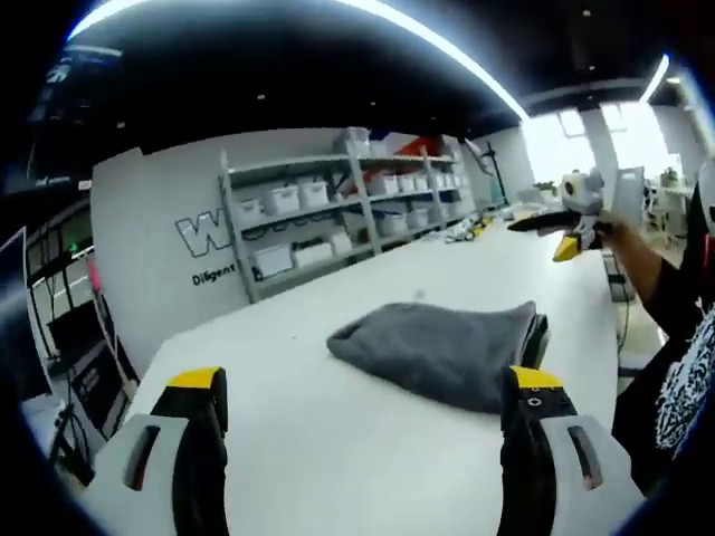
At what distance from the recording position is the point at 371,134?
3.680 meters

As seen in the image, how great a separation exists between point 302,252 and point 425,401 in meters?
2.443

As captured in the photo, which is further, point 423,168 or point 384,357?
point 423,168

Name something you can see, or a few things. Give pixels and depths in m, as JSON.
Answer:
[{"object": "white table", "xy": [334, 446], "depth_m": 0.202}]

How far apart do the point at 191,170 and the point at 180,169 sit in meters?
0.151

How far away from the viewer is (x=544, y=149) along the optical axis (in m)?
3.499

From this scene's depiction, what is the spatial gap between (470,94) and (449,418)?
14.488 feet

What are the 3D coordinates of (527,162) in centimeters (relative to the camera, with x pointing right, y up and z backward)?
(371.1, 233.0, -395.0)

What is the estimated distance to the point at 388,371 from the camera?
0.299m

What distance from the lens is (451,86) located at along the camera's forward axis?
2644 millimetres

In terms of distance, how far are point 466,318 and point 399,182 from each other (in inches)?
124.42

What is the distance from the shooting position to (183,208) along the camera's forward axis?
2.038m

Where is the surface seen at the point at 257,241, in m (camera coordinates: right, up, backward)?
(-1.223, 0.296, -2.596)

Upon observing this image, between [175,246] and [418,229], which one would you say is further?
[418,229]

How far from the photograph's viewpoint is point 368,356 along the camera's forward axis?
0.341 m

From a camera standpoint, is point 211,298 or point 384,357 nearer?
point 384,357

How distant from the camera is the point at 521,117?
343.1 centimetres

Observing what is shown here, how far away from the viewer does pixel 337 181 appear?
3232 millimetres
